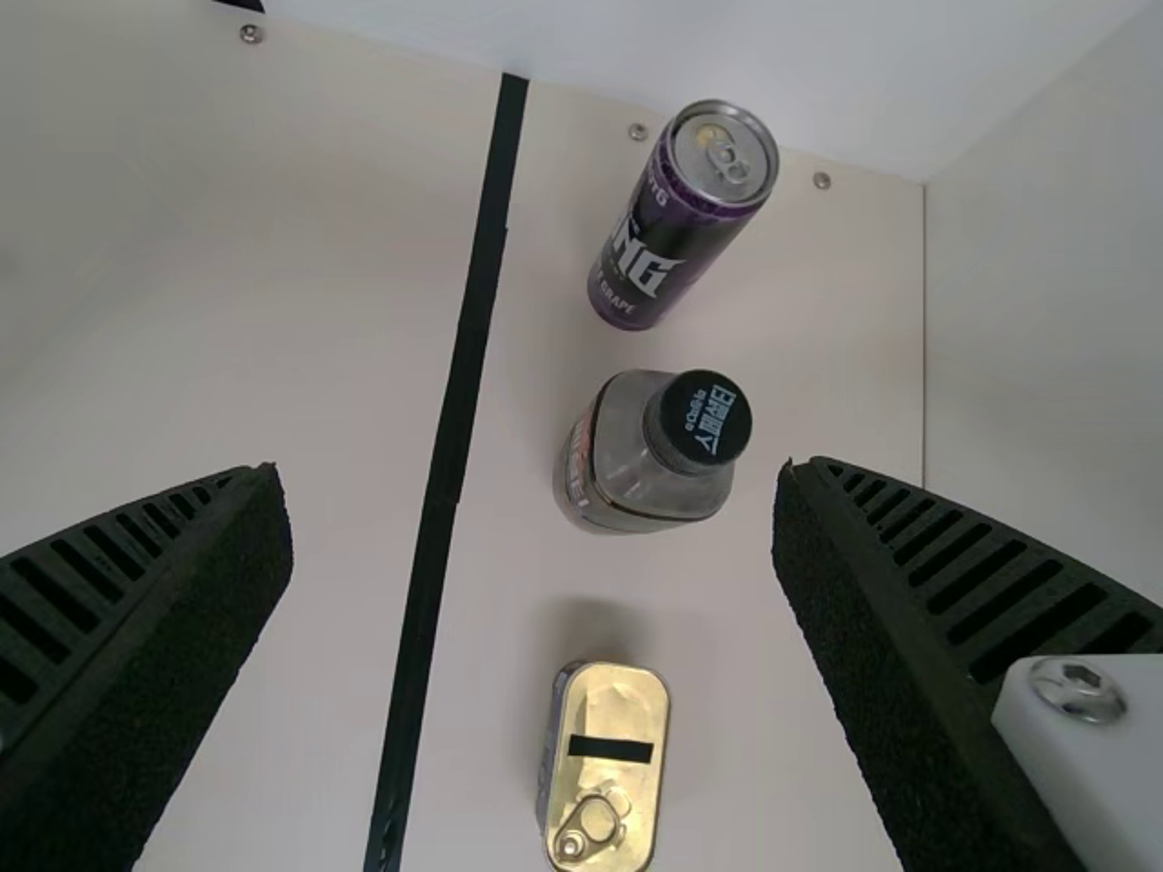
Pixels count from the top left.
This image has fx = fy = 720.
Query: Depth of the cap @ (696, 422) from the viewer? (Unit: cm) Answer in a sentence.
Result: In this image, the depth of the cap @ (696, 422) is roughly 27.2 cm.
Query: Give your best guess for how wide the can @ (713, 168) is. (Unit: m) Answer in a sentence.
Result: The can @ (713, 168) is roughly 0.053 m across.
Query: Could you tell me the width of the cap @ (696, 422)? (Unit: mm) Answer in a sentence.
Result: The estimated width of the cap @ (696, 422) is 42 mm.
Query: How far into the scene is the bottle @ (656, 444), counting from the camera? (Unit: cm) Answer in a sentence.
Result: Looking through the camera, the bottle @ (656, 444) is about 27.5 cm away.
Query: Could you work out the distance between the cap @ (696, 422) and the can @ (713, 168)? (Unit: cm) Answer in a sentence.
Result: The 3D distance between the cap @ (696, 422) and the can @ (713, 168) comes to 12.4 cm.
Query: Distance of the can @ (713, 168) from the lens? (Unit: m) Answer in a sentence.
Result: Looking through the camera, the can @ (713, 168) is about 0.318 m away.
